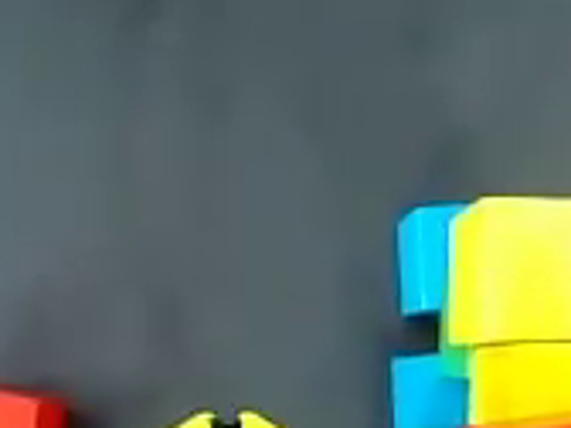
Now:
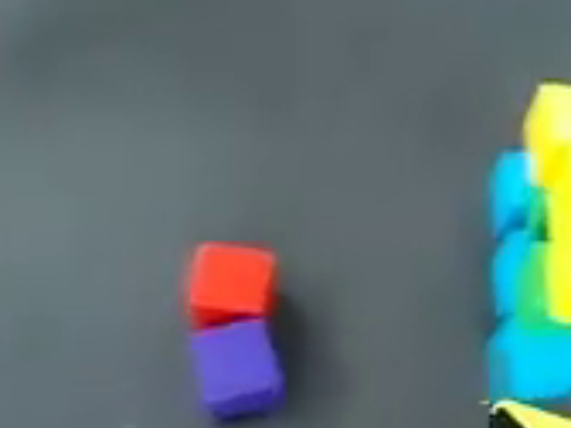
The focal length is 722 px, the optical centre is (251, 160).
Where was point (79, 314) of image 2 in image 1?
out of view
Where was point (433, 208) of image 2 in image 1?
[309, 262]
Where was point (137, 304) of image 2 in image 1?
out of view
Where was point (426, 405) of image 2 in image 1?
out of view
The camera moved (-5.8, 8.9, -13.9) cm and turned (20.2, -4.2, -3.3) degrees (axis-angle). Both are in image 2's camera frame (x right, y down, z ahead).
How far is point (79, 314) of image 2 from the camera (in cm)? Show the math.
Match in image 1: out of view, so can't triangulate
Estimated depth ~ 31.9 cm
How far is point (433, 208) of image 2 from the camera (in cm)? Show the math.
Match in image 1: (309, 262)
Lens distortion: small
Without the rotation = (309, 262) rotated by (-20.2, 4.2, 3.3) degrees = (359, 556)
Disparity in y = 556 - 208 = 348 px
Pixels from centre = 556 - 160 = 396 px
Depth = (focal length * move down - pixels from centre * move ahead) / disparity = (722 * 8.9 - 396 * (-13.9)) / 348 = (6425.8 - (-5504.4)) / 348 = 11930.2 / 348 = 34.3 cm
